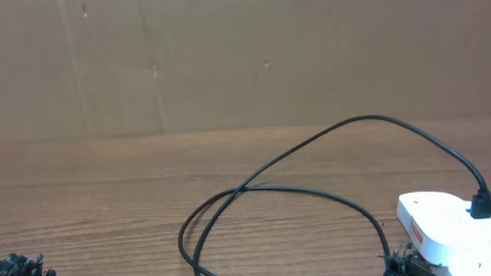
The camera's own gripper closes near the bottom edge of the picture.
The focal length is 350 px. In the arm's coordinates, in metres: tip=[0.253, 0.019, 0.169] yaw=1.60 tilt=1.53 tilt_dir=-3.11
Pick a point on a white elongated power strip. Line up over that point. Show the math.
White elongated power strip: at (466, 245)
Where the gripper would land: below the image
Error right in the image ≈ 0.181 m
Error up in the image ≈ 0.137 m
Image right, in the arm's axes = (cos(yaw), sin(yaw)) = (cos(1.60), sin(1.60)) = (-0.029, 1.000)
Image up, in the arm's axes = (-sin(yaw), cos(yaw)) = (-1.000, -0.029)
Move = error right * image right + error up * image up = 0.181 * (-0.029, 1.000) + 0.137 * (-1.000, -0.029) = (-0.142, 0.177) m
Goal = tip + move = (0.253, 0.019) + (-0.142, 0.177) = (0.111, 0.196) m
Distance to move = sqrt((-0.142)^2 + 0.177^2) = 0.227 m
Already lined up (within 0.02 m)? 0.227 >= 0.02, so no
